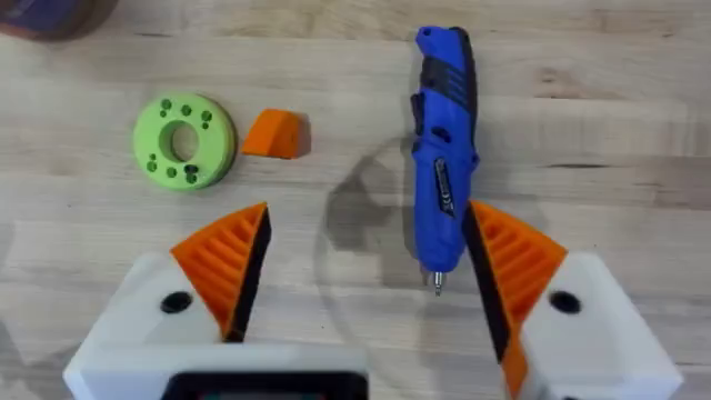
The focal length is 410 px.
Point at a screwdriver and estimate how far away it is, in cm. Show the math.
Pixel: (441, 156)
Opposite edges: (443, 26), (447, 272)
Apparent span = sqrt((447 - 443)^2 + (272 - 26)^2) = 246 px
Actual span ≈ 20.1 cm
Depth = focal length * actual span / apparent span = 410 * 20.1 / 246 = 33.5 cm
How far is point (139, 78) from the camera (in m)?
0.385
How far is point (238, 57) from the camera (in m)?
0.377
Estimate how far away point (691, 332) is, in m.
0.364
